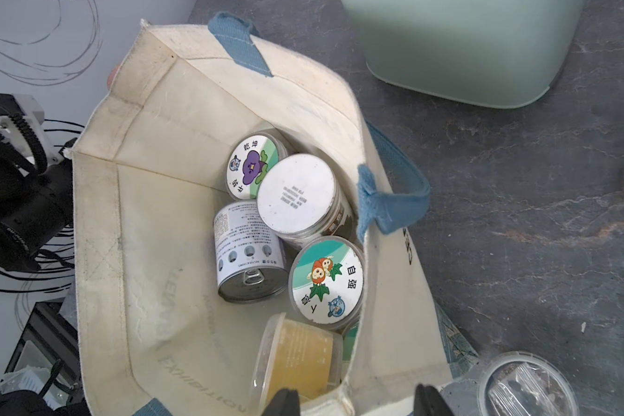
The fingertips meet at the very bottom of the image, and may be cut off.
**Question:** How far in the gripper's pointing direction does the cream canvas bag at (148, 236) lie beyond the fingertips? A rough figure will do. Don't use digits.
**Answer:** Nineteen centimetres.

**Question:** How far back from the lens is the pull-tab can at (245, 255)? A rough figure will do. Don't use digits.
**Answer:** Thirty-one centimetres.

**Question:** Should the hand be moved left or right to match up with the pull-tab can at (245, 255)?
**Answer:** Left.

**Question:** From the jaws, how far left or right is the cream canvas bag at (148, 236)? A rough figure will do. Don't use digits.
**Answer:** Left nineteen centimetres.

